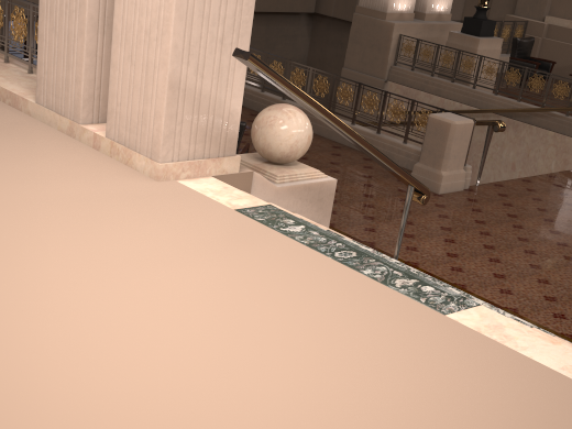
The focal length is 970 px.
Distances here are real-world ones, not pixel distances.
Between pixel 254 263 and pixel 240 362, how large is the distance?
4.20 ft

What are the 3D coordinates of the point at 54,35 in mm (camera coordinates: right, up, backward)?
(-1799, 1375, -7652)

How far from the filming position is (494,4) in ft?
71.3

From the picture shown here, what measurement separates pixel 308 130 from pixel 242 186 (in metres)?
0.89

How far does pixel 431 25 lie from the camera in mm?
18054

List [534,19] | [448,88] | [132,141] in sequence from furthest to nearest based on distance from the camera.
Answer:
1. [534,19]
2. [448,88]
3. [132,141]

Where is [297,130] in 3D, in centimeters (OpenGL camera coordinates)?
(8, 66, -789)

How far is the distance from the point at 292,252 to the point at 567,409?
2.01 metres

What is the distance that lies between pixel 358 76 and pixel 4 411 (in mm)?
14888

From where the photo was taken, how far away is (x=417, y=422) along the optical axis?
4098 mm

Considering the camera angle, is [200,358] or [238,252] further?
[238,252]

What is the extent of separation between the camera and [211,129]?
23.1 ft

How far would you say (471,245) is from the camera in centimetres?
959

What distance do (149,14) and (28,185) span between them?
1.42 meters

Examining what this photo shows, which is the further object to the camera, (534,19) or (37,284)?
(534,19)

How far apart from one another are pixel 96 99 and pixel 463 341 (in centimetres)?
381

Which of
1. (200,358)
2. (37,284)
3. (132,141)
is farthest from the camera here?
(132,141)

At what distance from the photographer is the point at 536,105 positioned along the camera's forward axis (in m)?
17.3

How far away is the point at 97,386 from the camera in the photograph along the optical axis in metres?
3.98

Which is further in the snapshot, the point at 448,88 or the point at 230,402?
the point at 448,88

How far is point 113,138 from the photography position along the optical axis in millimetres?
7215

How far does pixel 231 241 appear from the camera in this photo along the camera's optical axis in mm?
5898

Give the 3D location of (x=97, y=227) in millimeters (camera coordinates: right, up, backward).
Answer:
(-1134, -74, -5804)
